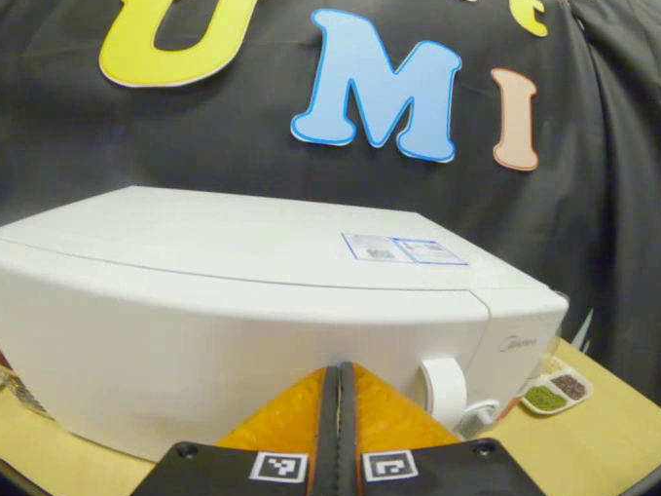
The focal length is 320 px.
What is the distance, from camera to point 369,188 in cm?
60.9

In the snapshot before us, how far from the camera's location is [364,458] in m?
0.069

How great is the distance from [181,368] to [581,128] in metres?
1.096

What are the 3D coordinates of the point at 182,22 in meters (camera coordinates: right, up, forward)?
(-0.315, 0.516, 0.422)

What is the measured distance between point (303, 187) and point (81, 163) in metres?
0.479

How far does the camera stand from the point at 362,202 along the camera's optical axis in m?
0.614

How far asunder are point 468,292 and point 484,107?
0.652m

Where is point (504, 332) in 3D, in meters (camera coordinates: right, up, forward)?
(0.104, -0.060, 0.160)

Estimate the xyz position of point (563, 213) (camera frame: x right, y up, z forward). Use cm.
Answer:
(63.5, 9.2, 67.2)

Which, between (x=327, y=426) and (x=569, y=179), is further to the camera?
(x=569, y=179)

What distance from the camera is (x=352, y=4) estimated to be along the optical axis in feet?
1.536

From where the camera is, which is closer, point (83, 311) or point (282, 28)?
point (83, 311)

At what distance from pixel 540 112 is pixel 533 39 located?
0.981 feet

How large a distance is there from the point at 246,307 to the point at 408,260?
0.126 meters

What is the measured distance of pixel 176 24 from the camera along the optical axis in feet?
1.377

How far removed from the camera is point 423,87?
56.0cm

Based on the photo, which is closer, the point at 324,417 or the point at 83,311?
the point at 324,417

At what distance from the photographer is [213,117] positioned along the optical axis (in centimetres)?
51.5

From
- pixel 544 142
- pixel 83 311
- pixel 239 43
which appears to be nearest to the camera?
pixel 83 311

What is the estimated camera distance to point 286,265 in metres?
0.179

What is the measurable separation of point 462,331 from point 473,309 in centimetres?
1.5

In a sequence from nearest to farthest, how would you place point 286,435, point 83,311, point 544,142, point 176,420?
1. point 286,435
2. point 83,311
3. point 176,420
4. point 544,142

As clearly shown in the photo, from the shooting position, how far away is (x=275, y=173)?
574 millimetres
